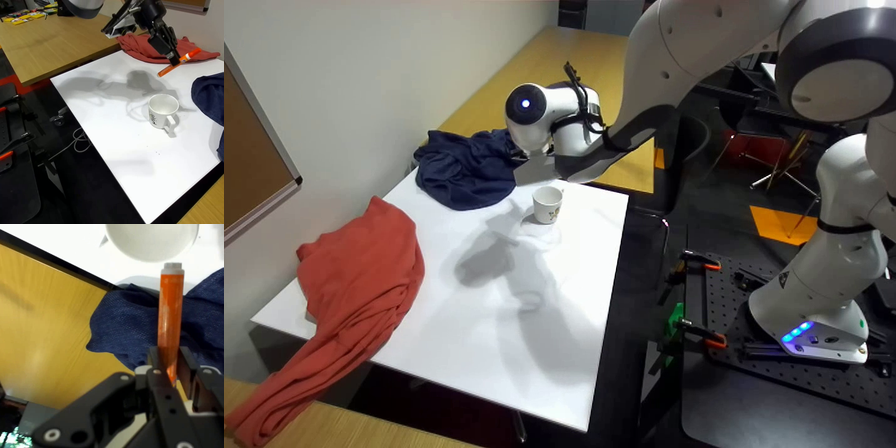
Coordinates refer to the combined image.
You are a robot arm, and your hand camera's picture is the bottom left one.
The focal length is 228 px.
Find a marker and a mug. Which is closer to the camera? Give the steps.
Marker: pixel (171, 311), depth ≈ 15.1 cm
Mug: pixel (152, 241), depth ≈ 26.1 cm
Compare the depths: 15.1 < 26.1
Answer: marker
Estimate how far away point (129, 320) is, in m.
0.404
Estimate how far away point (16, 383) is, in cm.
163.6
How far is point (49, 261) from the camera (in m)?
0.438
